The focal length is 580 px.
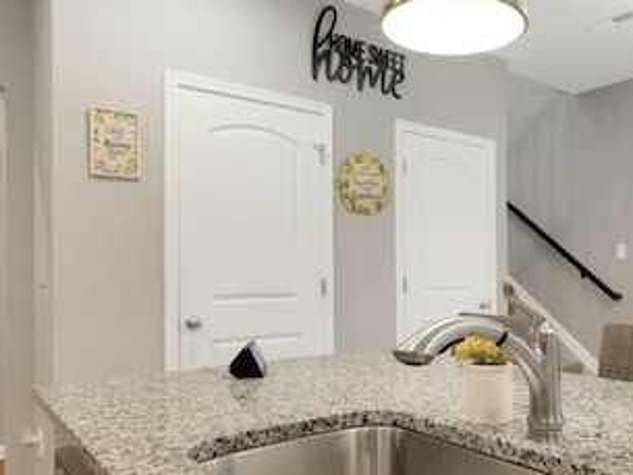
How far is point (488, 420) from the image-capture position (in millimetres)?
986

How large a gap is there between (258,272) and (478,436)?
82.4 inches

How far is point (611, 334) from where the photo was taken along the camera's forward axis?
1565mm

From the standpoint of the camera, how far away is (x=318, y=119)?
3.15 metres

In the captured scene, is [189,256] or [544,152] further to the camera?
[544,152]

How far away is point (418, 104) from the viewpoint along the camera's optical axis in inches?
137

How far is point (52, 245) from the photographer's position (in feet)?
8.40

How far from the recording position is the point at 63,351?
2.53 meters

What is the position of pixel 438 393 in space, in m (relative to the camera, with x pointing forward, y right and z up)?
(1.25, 0.27, -0.35)

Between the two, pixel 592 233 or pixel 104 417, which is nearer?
pixel 104 417

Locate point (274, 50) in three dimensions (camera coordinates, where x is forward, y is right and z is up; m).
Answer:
(3.08, -0.17, 0.92)

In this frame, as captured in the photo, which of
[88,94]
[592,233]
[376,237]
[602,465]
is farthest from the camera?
[592,233]

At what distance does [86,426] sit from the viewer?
43.9 inches

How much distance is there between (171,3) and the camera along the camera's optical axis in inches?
113

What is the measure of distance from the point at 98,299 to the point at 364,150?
151 cm

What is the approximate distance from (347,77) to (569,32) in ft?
4.68

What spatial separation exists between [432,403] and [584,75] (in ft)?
12.4

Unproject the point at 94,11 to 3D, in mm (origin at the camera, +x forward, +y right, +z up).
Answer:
(2687, -848, 900)

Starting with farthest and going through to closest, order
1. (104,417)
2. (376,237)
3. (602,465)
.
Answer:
1. (376,237)
2. (104,417)
3. (602,465)

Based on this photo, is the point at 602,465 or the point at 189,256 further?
the point at 189,256

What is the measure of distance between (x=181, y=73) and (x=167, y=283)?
3.05 feet

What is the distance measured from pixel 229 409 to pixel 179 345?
5.30ft

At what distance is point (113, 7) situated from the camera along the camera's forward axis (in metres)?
2.73
